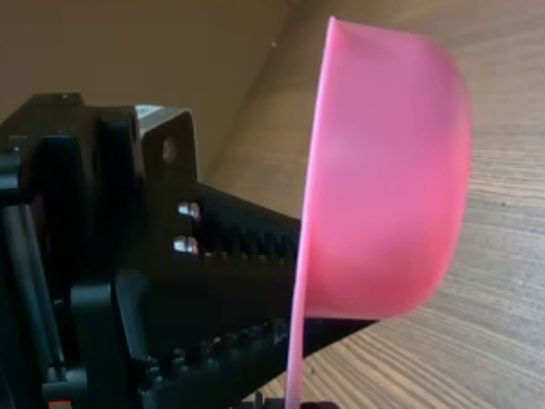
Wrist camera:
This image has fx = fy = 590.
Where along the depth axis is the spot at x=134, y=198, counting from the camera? 15.5 centimeters
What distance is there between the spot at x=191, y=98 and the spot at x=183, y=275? 76.6 centimeters
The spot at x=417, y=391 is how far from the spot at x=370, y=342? 6.4 centimeters
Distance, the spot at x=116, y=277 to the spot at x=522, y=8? 44.3 centimeters
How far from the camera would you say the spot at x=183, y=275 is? 12.8 centimeters
